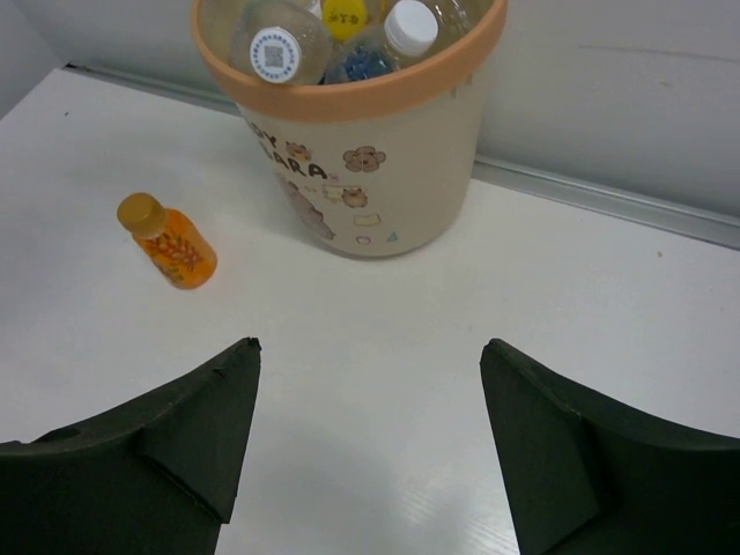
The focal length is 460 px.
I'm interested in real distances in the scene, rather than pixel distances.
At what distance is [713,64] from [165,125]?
26.14 inches

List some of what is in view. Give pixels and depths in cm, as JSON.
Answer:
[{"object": "bin", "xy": [370, 162], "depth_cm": 36.0}]

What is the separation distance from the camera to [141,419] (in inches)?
3.26

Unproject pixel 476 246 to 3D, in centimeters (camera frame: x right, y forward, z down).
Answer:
(11.0, 50.7, -4.0)

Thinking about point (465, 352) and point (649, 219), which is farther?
point (649, 219)

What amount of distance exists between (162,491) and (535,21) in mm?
499

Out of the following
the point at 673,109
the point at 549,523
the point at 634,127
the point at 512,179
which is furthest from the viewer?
the point at 512,179

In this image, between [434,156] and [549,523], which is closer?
[549,523]

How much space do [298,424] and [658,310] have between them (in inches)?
14.70

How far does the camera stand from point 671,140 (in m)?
0.480

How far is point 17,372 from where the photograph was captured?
0.500 meters

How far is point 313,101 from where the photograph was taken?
0.292 m

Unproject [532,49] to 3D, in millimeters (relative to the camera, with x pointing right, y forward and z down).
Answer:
(157, 461, -239)

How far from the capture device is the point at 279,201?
0.568 meters

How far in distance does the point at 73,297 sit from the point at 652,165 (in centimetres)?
69.5

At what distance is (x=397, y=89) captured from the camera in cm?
29.3

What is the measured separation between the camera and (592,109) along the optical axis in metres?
0.488

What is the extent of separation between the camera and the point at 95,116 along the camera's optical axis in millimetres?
688
